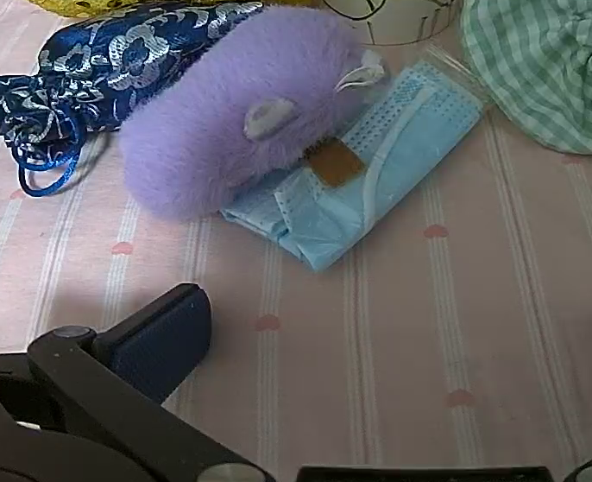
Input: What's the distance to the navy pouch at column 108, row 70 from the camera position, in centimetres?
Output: approximately 19.0cm
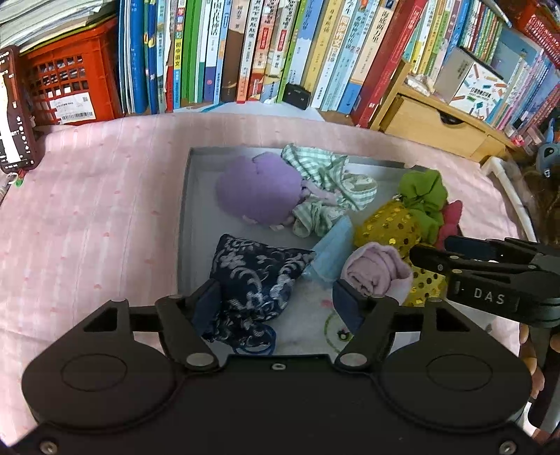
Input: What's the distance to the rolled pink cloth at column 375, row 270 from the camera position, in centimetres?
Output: approximately 19.3cm
